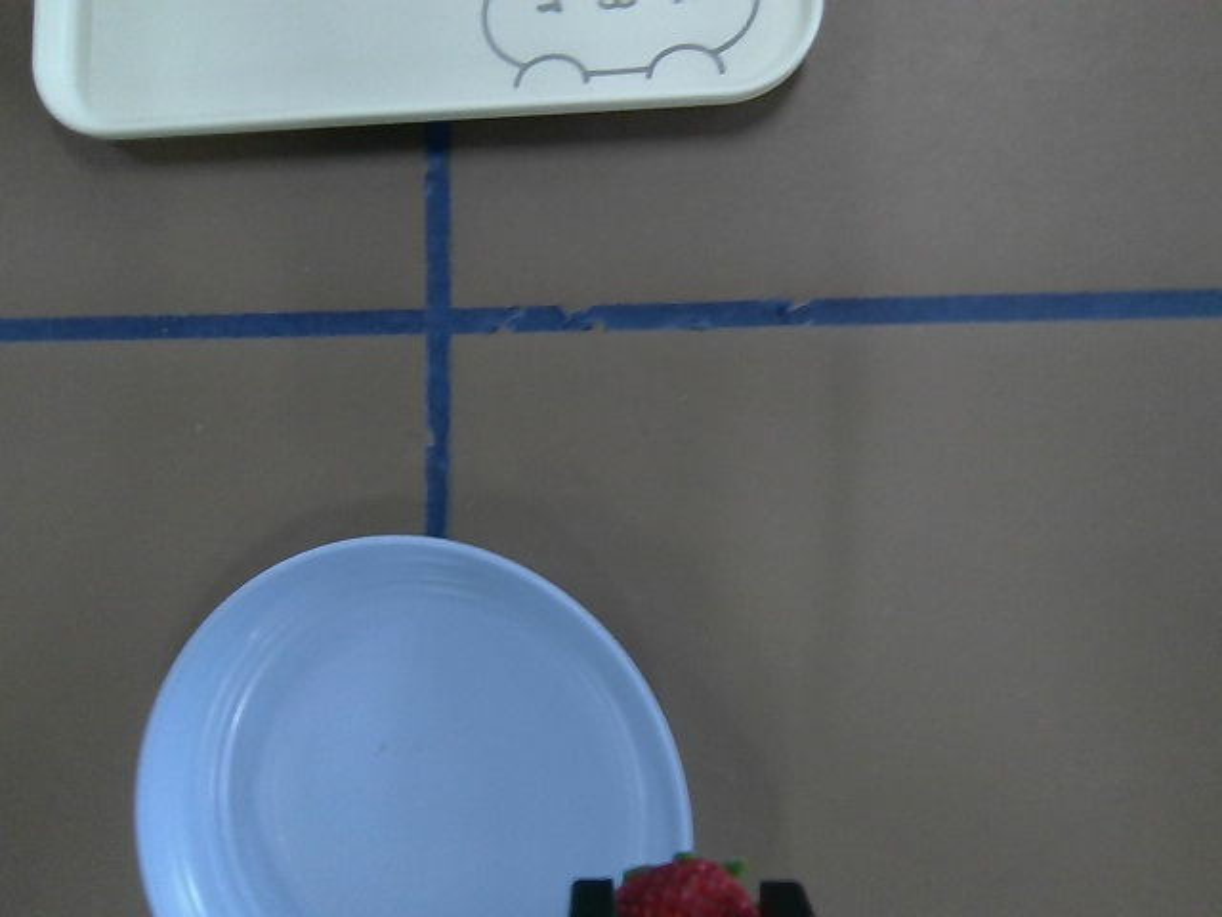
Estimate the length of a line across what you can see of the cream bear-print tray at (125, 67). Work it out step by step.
True span ≈ 30.1 cm
Edge pixels: (35, 68), (793, 68)
Apparent span = 793 − 35 = 758 px
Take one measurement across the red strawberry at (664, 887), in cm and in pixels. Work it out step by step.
True span ≈ 2.1 cm
Edge pixels: (621, 887), (741, 887)
Apparent span = 741 − 621 = 120 px
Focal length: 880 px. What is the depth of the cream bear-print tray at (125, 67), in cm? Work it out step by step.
Distance from the camera = focal length × true span / apparent span = 880 × 30.1 / 758 = 34.9 cm
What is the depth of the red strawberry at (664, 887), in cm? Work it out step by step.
Distance from the camera = focal length × true span / apparent span = 880 × 2.1 / 120 = 15.4 cm
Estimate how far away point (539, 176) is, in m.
0.333
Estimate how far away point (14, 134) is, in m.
0.367
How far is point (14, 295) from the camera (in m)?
0.365
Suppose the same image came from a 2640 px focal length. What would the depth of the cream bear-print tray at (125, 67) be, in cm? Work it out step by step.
Distance from the camera = focal length × true span / apparent span = 2640 × 30.1 / 758 = 104.8 cm
